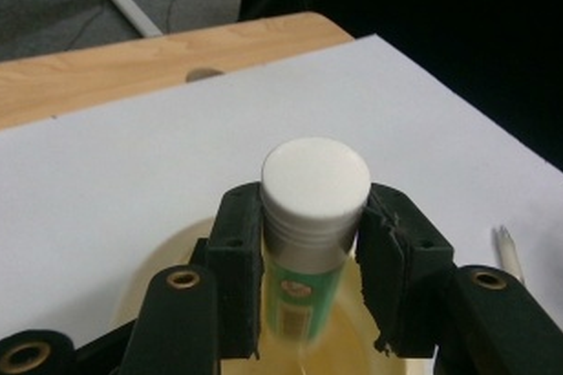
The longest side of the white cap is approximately 4 centimetres.
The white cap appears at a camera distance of 9 centimetres.
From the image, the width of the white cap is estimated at 2 centimetres.
